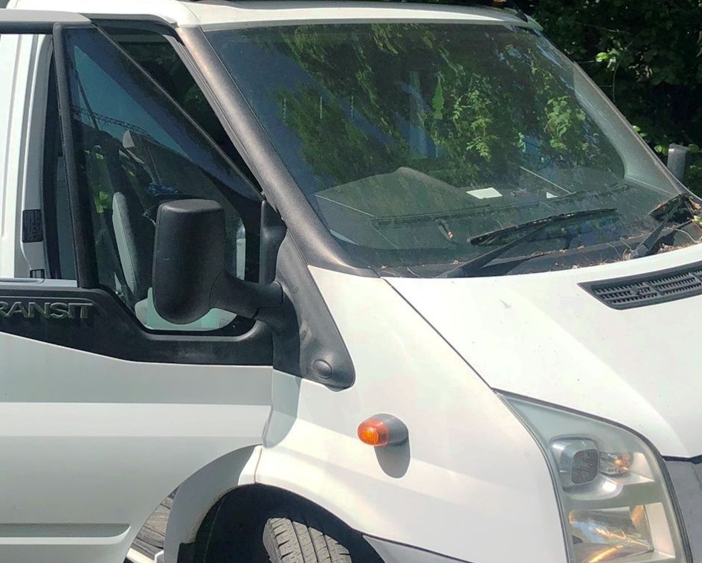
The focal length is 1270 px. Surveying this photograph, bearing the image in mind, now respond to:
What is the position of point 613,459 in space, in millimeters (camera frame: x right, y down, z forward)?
(572, 390, 2895)

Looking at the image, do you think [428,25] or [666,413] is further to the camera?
[428,25]

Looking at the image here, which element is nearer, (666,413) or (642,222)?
(666,413)

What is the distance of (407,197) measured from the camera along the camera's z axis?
336 centimetres

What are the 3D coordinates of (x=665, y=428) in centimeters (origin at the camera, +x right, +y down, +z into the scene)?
(69, 32, 291)

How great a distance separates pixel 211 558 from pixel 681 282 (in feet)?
4.83

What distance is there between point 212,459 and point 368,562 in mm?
483

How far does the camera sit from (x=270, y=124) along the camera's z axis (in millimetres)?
3308

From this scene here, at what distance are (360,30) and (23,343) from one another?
1341 millimetres

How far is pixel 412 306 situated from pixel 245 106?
0.73 meters

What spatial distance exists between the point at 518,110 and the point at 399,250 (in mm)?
915

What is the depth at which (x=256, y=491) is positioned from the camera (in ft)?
11.1

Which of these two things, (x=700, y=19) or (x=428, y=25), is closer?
(x=428, y=25)

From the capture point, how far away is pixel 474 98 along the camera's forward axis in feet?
12.5

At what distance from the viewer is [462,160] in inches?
141

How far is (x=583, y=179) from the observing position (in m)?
3.76

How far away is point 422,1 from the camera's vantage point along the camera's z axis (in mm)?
4506

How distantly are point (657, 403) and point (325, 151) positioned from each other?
1.05 m

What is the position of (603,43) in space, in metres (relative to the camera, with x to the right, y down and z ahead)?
(1.62, -1.54, 8.35)

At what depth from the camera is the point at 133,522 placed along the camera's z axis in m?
3.39

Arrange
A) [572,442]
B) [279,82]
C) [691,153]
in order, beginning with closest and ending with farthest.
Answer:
[572,442], [279,82], [691,153]

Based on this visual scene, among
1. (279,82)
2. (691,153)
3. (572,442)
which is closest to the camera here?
(572,442)

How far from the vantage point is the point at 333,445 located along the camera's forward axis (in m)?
3.11
